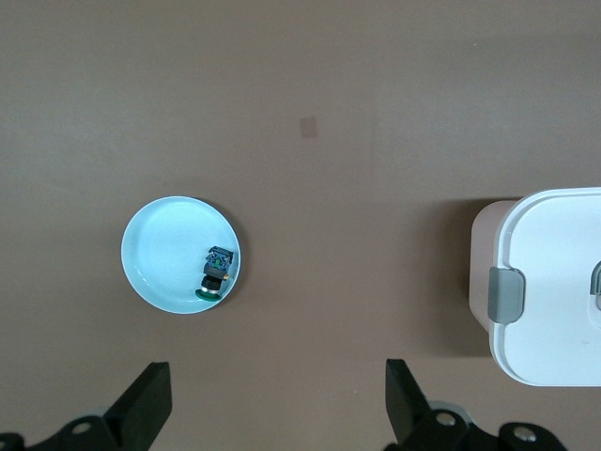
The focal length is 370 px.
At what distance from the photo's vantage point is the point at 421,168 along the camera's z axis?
1.780 ft

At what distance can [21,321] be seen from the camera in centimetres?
60.0

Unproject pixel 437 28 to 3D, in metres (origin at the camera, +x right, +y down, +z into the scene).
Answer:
(0.190, -0.285, 0.512)

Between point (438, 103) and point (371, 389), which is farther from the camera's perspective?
point (371, 389)

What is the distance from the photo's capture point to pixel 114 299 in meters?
0.589

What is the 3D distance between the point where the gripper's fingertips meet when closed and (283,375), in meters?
0.473

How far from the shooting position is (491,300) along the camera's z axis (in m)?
0.420

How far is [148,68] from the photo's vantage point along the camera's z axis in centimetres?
53.1

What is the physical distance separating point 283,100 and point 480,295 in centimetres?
38.7

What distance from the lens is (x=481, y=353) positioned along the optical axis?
586 millimetres

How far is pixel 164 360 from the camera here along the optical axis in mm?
603

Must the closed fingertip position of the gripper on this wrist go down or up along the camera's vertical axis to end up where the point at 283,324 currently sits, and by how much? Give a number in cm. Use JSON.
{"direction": "down", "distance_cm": 9.1}

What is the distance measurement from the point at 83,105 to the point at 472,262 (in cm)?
62.9

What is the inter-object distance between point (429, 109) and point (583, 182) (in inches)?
10.14

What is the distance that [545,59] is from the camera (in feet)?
1.686

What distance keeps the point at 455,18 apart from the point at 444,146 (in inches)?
6.96

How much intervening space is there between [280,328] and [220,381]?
139 millimetres

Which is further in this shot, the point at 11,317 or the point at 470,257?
the point at 11,317

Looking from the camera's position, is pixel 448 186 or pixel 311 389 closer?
pixel 448 186

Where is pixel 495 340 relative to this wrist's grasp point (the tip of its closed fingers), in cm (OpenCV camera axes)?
(23.6, 6.9, 26.1)

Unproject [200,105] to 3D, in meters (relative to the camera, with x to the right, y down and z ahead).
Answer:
(-0.152, -0.183, 0.537)

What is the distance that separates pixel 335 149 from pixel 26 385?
653mm

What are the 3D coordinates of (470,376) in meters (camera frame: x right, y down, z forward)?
(0.275, 0.240, 0.592)

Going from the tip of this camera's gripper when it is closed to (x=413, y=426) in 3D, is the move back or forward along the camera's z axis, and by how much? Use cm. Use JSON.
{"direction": "back", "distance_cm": 5.3}

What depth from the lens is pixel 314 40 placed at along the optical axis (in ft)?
1.702
